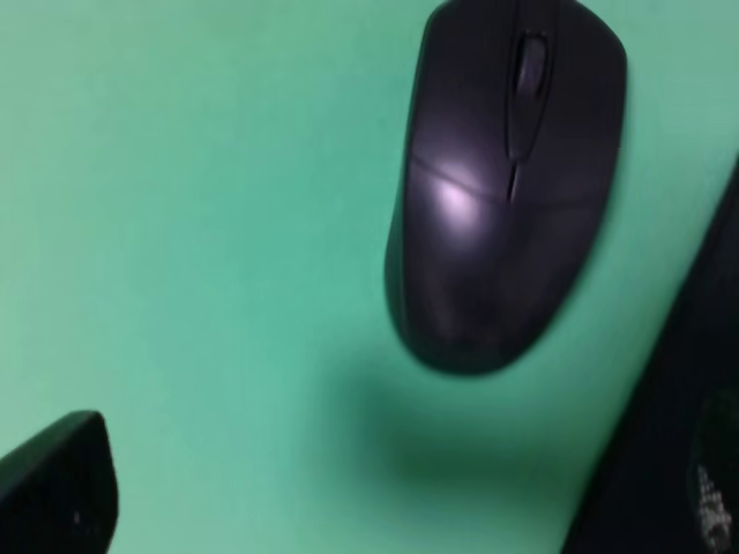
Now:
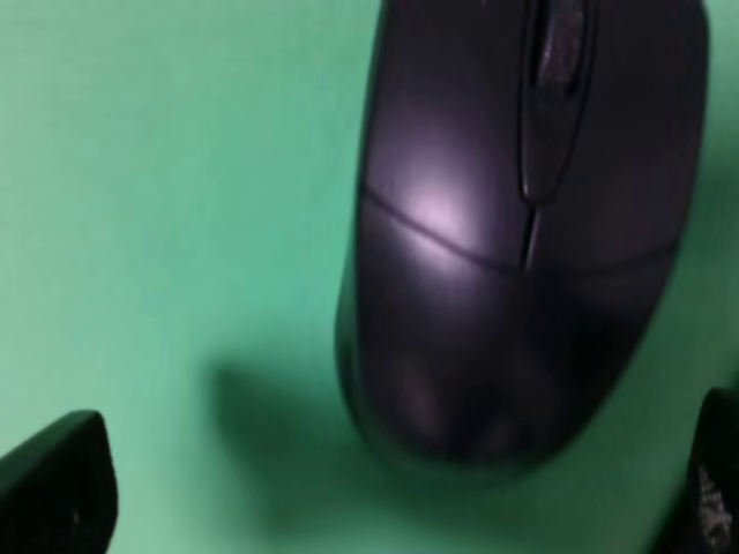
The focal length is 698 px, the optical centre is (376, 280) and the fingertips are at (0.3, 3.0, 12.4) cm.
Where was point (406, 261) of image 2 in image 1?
[436, 199]
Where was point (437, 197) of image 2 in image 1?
[456, 158]
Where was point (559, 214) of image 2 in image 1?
[531, 168]
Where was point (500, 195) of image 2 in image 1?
[494, 157]
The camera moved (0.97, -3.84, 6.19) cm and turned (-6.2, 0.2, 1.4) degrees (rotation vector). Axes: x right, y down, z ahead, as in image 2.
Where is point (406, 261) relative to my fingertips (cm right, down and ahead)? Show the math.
Match in image 1: (436, 199)
Lens distortion: small
Without the rotation = (436, 199) rotated by (6.2, -0.2, -1.4) degrees = (432, 120)
Disparity in y = 120 - 261 = -141 px
Pixels from centre = 120 - 280 = -160 px
Depth = (focal length · move down - pixels from centre · move ahead) / disparity = (698 · (-3.84) - (-160) · 6.19) / (-141) = (-2680.32 - (-990.4)) / (-141) = -1689.92 / (-141) = 12.0 cm
Right of the camera = (x - centre x) · depth / focal length = (406 - 376) · 12.0 / 698 = 0.5 cm
Down from the camera = (y - centre y) · depth / focal length = (261 - 280) · 12.0 / 698 = -0.3 cm
From the fingertips = (right, down, depth) - fingertips = (0.5, -0.3, 12.0) - (0.3, 3.0, 12.4) = (0.2, -3.3, -0.4) cm
If I closed now, would that point be between the fingertips? no
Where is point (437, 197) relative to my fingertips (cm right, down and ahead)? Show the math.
Match in image 1: (456, 158)
Lens distortion: small
Without the rotation = (456, 158) rotated by (6.2, -0.2, -1.4) degrees = (452, 76)
Disparity in y = 76 - 197 = -121 px
Pixels from centre = 76 - 280 = -204 px
Depth = (focal length · move down - pixels from centre · move ahead) / disparity = (698 · (-3.84) - (-204) · 6.19) / (-121) = (-2680.32 - (-1262.76)) / (-121) = -1417.56 / (-121) = 11.7 cm
Right of the camera = (x - centre x) · depth / focal length = (437 - 376) · 11.7 / 698 = 1.0 cm
Down from the camera = (y - centre y) · depth / focal length = (197 - 280) · 11.7 / 698 = -1.4 cm
From the fingertips = (right, down, depth) - fingertips = (1.0, -1.4, 11.7) - (0.3, 3.0, 12.4) = (0.7, -4.4, -0.7) cm
If I closed now, would that point be between the fingertips? no
